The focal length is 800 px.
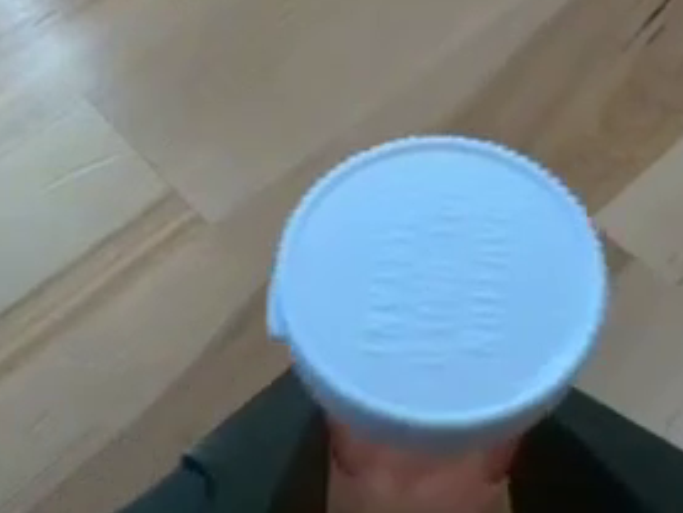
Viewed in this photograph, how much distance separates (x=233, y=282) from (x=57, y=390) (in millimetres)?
33

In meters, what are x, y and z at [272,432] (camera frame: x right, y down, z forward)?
(-0.007, 0.018, 0.081)

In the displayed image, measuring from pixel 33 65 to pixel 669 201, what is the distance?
0.414 feet

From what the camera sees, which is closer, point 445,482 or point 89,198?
point 445,482

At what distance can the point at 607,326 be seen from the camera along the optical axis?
0.417 ft

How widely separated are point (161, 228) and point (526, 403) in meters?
0.093

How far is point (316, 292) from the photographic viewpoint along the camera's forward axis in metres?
0.070

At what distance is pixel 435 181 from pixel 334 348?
0.062 ft

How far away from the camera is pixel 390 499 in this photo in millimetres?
94

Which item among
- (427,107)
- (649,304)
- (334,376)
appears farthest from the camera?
(427,107)

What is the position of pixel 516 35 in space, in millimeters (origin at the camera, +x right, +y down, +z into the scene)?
(35, -44, 159)

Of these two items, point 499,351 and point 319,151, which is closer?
point 499,351

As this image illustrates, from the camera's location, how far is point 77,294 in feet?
0.449

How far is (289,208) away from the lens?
0.468 ft

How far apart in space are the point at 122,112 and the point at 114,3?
0.030 meters

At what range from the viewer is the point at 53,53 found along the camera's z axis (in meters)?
0.165

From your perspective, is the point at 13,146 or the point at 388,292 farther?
the point at 13,146

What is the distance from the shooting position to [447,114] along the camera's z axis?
5.92 inches

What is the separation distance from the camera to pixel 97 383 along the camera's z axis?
12.8 cm

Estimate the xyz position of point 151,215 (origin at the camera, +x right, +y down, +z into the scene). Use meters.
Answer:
(-0.034, -0.007, 0.144)

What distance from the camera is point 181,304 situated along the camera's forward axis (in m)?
0.135

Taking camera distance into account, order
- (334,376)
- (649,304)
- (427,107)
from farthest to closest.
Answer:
1. (427,107)
2. (649,304)
3. (334,376)

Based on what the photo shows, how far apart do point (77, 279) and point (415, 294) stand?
0.086m
